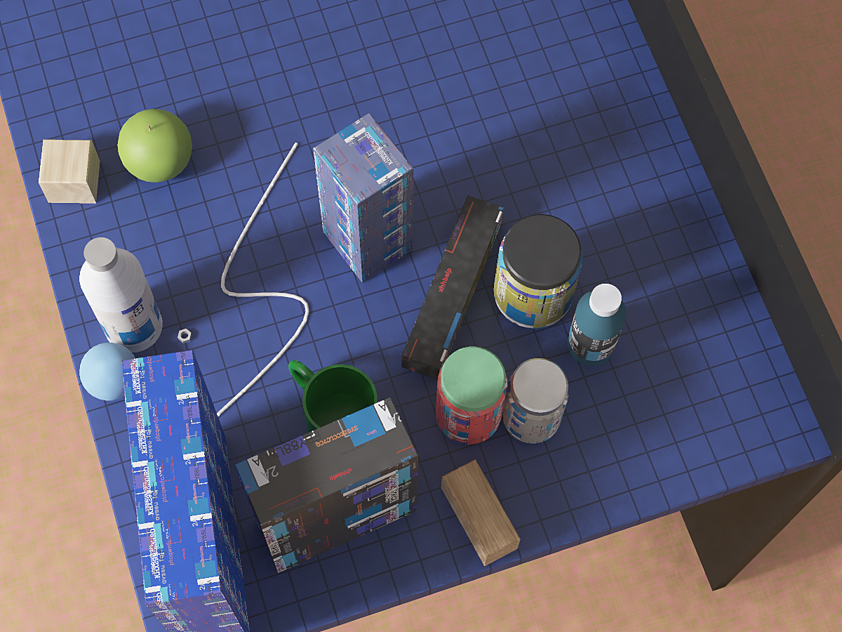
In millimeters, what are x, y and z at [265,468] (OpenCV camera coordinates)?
(-138, 135, 1355)

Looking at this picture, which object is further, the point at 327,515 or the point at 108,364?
the point at 108,364

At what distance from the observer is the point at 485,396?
4.819ft

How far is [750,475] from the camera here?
1569 millimetres

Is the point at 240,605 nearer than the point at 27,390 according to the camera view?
Yes

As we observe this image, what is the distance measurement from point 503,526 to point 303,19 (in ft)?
2.109

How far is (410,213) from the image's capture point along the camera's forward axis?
1.565m

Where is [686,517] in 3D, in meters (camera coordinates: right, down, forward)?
(0.385, 0.292, 2.220)

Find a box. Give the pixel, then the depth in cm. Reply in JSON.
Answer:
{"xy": [183, 497], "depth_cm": 128.3}

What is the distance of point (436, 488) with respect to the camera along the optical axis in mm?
1560

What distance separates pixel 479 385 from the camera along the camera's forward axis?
4.833ft

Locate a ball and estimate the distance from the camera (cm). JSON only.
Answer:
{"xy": [104, 371], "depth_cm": 154.1}

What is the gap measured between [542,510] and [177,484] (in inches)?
16.78

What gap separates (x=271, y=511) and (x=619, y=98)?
0.669 meters

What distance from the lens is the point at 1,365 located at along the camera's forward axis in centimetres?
231.6

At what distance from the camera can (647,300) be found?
163.8cm

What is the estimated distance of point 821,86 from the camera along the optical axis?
2.507 m

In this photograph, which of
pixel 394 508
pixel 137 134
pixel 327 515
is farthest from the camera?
pixel 137 134

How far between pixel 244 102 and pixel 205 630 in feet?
2.028
